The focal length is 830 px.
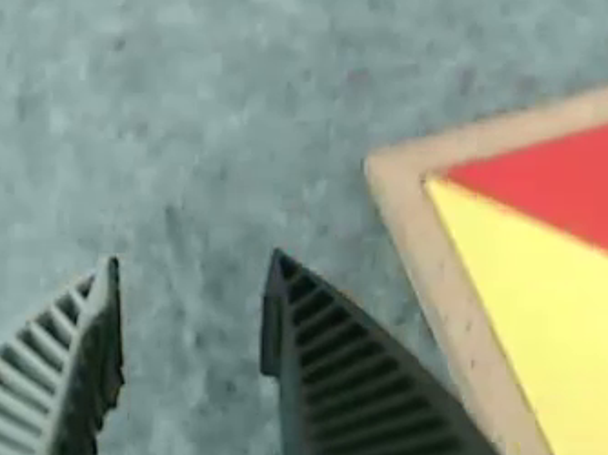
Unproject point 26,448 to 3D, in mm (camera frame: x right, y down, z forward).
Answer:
(-29, 23, 85)

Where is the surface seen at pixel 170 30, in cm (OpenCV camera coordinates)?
(-3.2, -4.8, 19.6)

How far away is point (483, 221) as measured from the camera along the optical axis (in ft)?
0.59

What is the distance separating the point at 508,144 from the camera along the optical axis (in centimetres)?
19.2

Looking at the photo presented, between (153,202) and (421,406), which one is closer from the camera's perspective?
(421,406)

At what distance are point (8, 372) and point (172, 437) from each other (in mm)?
73

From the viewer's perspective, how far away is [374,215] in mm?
187

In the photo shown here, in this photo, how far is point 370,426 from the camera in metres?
0.10

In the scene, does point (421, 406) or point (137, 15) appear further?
point (137, 15)

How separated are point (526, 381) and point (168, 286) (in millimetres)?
73

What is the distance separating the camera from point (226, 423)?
0.542 feet

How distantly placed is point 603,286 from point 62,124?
0.394ft

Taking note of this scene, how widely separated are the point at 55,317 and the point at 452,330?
0.09 m

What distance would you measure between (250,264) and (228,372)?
0.02m

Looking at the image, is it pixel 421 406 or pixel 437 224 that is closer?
pixel 421 406

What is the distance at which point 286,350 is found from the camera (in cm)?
11.1

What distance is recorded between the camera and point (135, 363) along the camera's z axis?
166mm

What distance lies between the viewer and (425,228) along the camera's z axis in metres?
0.18

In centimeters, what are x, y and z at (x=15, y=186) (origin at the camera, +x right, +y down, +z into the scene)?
(-6.3, -0.9, 17.5)

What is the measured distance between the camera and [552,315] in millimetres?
176

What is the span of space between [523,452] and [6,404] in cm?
10.9
